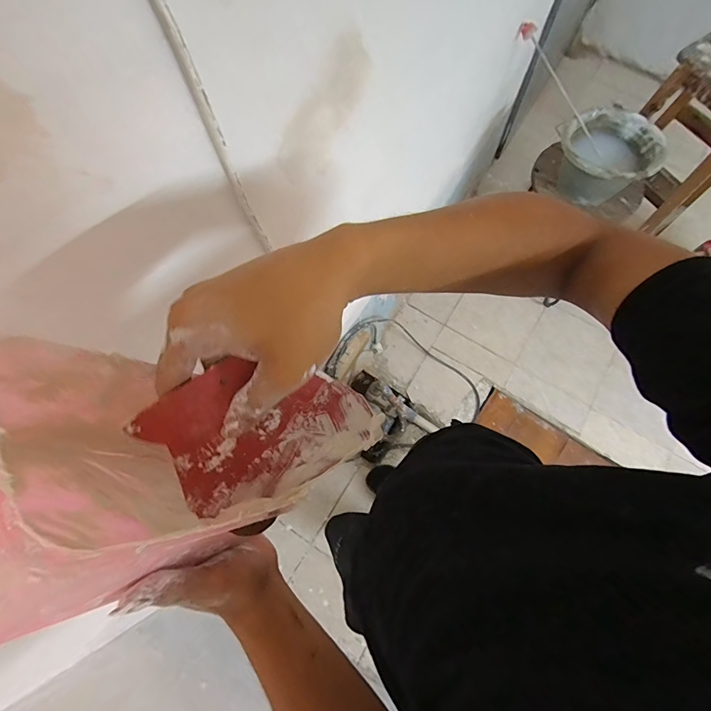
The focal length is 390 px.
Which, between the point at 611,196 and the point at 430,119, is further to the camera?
the point at 430,119

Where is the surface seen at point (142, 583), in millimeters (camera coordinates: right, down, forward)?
(-103, 110, 194)

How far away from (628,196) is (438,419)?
33.26 inches

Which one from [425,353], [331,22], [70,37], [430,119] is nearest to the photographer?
[70,37]

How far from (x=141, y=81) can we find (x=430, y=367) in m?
1.20

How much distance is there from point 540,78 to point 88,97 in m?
1.42

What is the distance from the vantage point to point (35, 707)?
55.3 centimetres

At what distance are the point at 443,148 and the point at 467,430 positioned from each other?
1449 mm

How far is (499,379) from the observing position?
1.34 meters

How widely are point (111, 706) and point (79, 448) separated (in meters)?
0.64

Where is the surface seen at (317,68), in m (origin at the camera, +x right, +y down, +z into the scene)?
(-0.036, -0.280, 0.372)

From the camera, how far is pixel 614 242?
0.25 meters

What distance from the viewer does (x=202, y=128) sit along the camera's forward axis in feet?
0.98

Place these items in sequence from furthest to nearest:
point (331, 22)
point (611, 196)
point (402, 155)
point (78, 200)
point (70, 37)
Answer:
point (402, 155), point (611, 196), point (331, 22), point (78, 200), point (70, 37)

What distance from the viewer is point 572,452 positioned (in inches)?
49.69

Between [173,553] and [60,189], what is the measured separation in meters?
0.22

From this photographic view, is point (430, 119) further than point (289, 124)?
Yes

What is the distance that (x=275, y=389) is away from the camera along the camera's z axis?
19.9 cm

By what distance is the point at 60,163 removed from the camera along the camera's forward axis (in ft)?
0.76

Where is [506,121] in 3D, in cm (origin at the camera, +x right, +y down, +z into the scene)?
(55.3, -85.1, 136.9)

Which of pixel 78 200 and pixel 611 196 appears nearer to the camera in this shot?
pixel 78 200

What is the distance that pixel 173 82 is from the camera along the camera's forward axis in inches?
10.31

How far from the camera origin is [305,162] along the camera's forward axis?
44.0cm
